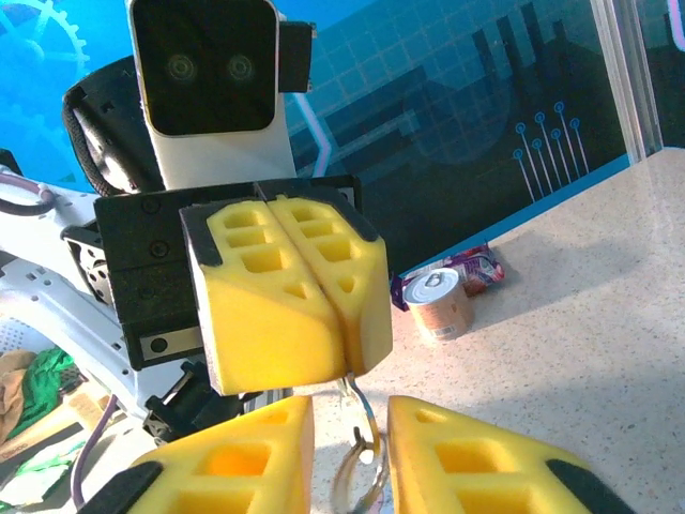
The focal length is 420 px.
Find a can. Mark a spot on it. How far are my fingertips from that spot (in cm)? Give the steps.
Where the fingertips would meet: pixel (350, 417), depth ≈ 9.3 cm
Can: pixel (436, 299), depth ≈ 50.2 cm
Ahead = object depth − fingertip depth = 50.2 − 9.3 = 40.9 cm
Right of the fingertips ≈ 10.9 cm
Down from the fingertips ≈ 1.1 cm
Distance = √(ahead² + right² + down²) = √(40.9² + 10.9² + 1.1²) = 42.3 cm
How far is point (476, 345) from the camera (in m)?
0.49
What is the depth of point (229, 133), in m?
0.15
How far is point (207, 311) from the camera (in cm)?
10.1
